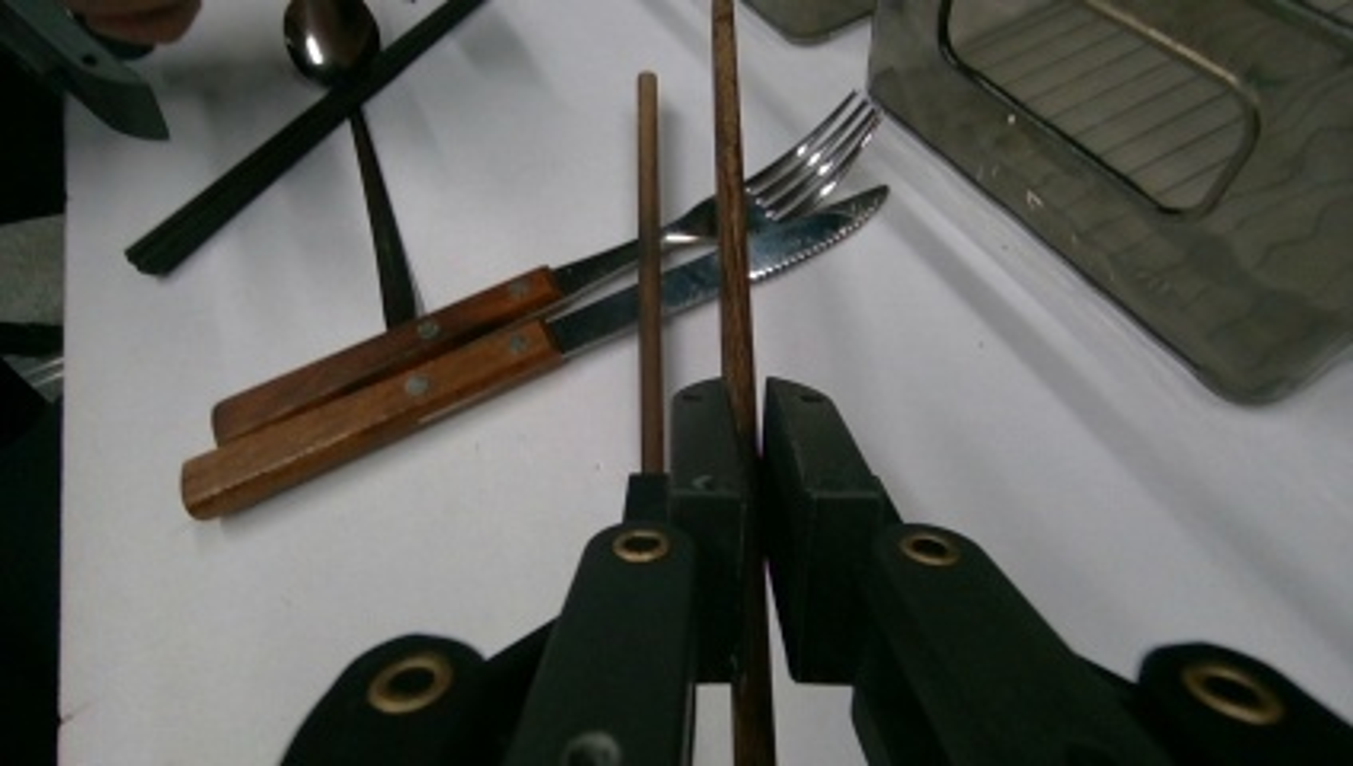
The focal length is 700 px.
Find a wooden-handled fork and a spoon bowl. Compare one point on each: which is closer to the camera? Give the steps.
Wooden-handled fork: pixel (480, 314), depth: about 19.0 cm
Spoon bowl: pixel (327, 39), depth: about 26.4 cm
Compare the depths: 19.0 < 26.4
Closer to the camera: wooden-handled fork
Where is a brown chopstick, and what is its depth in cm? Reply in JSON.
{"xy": [732, 225], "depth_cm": 13.2}
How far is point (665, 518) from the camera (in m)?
0.08
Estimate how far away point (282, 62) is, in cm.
29.1
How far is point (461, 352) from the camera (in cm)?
18.3
